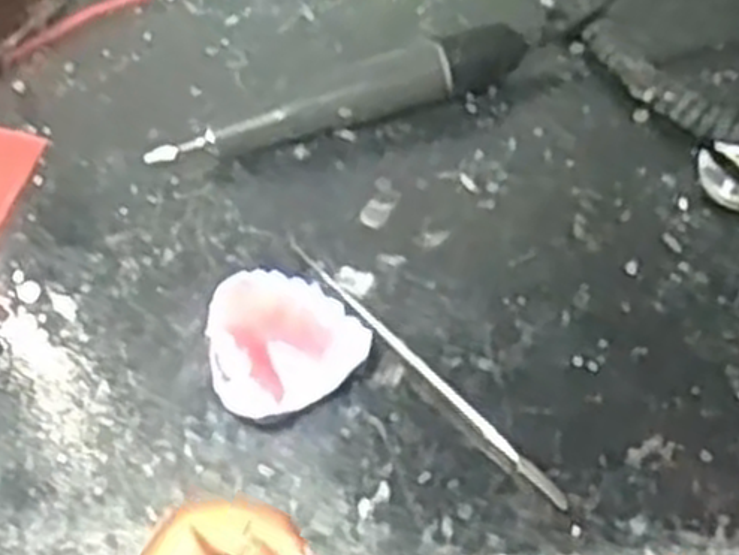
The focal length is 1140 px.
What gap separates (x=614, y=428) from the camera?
0.455 m

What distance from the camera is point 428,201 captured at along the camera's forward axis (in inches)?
20.18

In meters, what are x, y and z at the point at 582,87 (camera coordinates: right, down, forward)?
(0.099, -0.089, 0.549)

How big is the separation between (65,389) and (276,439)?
8.9cm

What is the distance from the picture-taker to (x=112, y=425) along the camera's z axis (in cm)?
45.2

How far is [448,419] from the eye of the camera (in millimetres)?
458

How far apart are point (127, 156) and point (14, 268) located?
0.252ft

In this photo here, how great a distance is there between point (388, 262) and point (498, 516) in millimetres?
120

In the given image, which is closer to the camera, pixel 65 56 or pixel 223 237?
pixel 223 237

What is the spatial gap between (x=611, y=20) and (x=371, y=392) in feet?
0.709

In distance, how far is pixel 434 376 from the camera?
468 millimetres

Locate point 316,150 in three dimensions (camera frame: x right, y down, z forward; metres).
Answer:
(-0.025, -0.059, 0.528)

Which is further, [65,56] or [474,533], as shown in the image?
[65,56]

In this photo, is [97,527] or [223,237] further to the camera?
[223,237]

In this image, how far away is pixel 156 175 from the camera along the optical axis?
519 mm

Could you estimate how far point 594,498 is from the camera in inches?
17.30

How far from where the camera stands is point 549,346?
1.558 feet

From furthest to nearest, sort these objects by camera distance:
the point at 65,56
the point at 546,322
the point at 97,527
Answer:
the point at 65,56 → the point at 546,322 → the point at 97,527

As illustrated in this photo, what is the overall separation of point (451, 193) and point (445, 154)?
22 mm

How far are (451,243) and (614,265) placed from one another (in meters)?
0.069

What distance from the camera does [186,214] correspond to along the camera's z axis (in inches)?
19.94

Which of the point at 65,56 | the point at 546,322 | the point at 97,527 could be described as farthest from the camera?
the point at 65,56

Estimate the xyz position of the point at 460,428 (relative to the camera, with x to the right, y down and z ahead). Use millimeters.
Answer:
(35, 60, 456)
